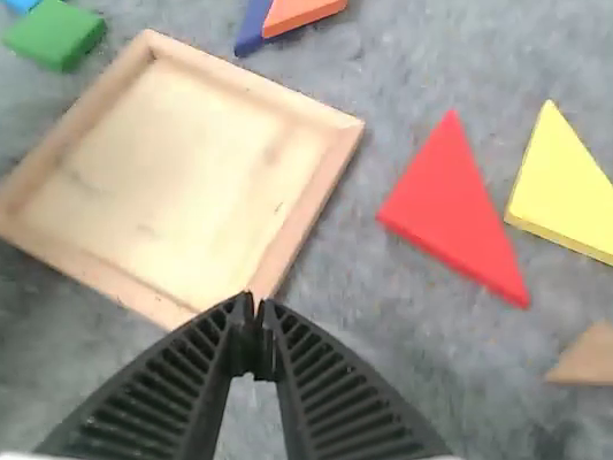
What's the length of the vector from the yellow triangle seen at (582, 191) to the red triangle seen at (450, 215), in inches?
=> 2.3
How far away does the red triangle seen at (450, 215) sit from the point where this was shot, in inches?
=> 8.9
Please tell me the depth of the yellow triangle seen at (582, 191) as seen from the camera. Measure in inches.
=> 9.1
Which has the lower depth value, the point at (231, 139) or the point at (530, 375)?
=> point at (530, 375)
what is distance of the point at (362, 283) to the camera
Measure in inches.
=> 8.4
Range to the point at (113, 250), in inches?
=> 8.5
